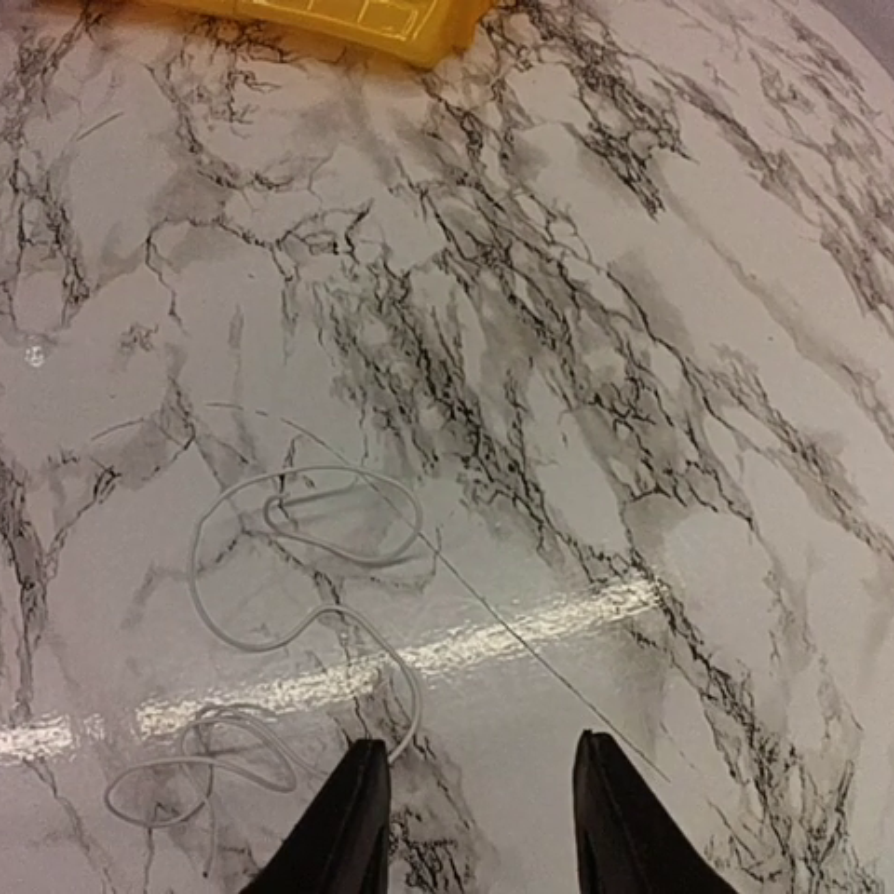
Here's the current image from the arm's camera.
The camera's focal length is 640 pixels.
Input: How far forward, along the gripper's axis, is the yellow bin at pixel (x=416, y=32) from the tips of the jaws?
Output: 10.5 inches ahead.
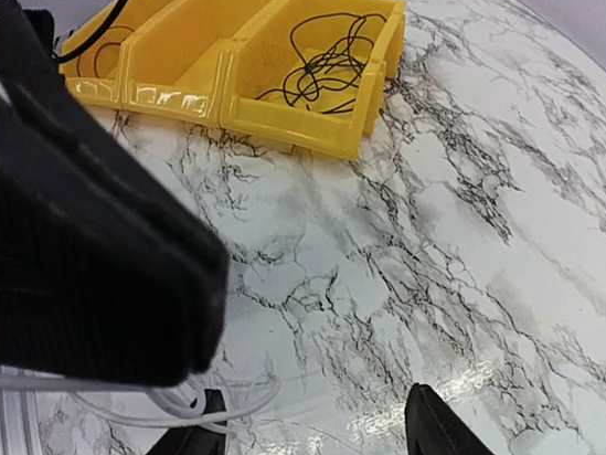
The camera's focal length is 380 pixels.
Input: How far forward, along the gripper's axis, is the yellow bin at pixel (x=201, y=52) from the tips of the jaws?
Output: 15.7 inches ahead.
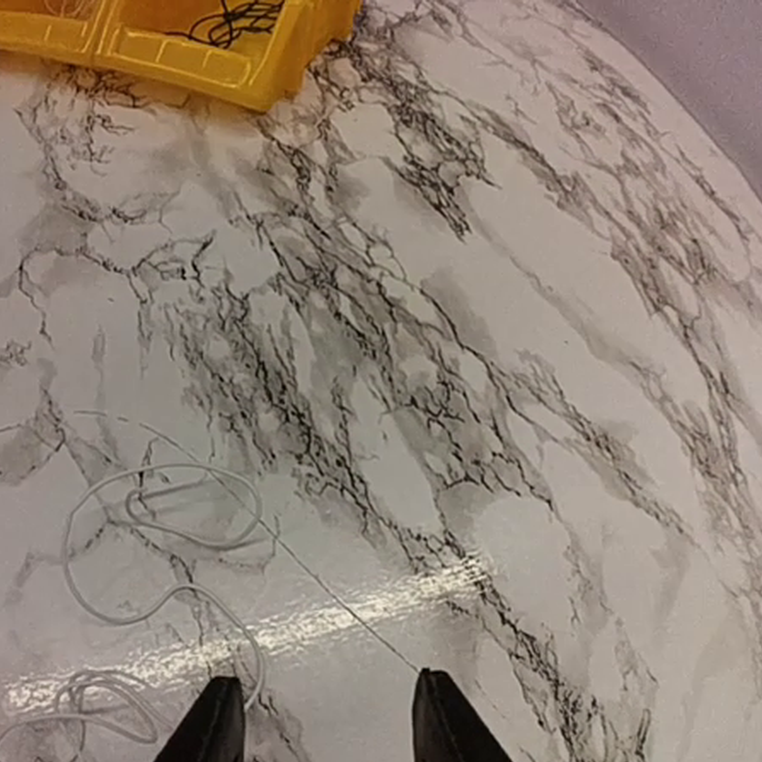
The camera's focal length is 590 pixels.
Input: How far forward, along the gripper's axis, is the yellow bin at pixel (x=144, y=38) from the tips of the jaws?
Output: 11.9 inches ahead.
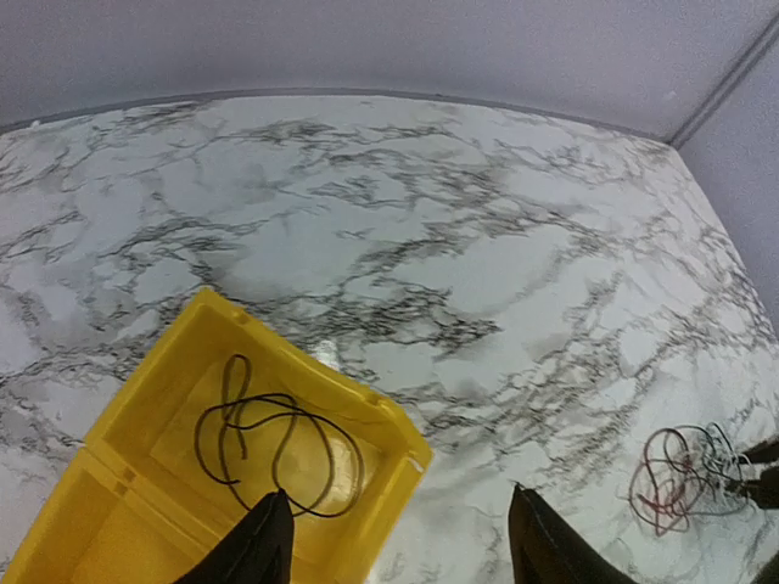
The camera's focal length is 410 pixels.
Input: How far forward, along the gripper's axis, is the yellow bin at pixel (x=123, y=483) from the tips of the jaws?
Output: 2.0 inches ahead.
